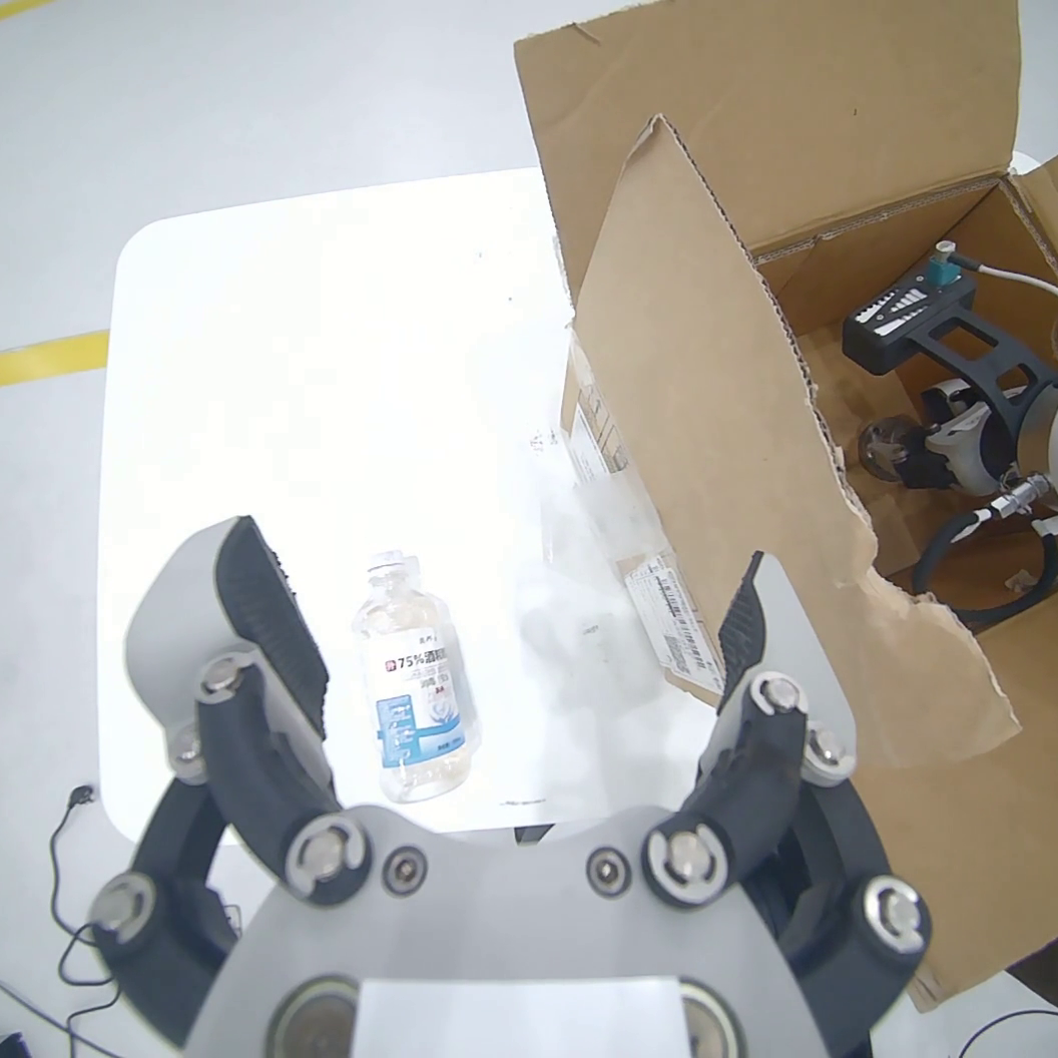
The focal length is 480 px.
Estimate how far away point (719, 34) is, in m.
0.214
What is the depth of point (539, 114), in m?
0.220
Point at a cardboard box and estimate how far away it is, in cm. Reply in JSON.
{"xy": [852, 137], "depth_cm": 24.7}
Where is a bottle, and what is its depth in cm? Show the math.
Position in the image: (406, 662)
Endpoints: (386, 552), (430, 796)
Apparent size = √((430 - 386)² + (796 - 552)²) = 248 px
Actual size ≈ 17.7 cm
Distance = focal length · actual size / apparent size = 480 · 17.7 / 248 = 34.3 cm
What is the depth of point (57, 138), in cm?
125.7
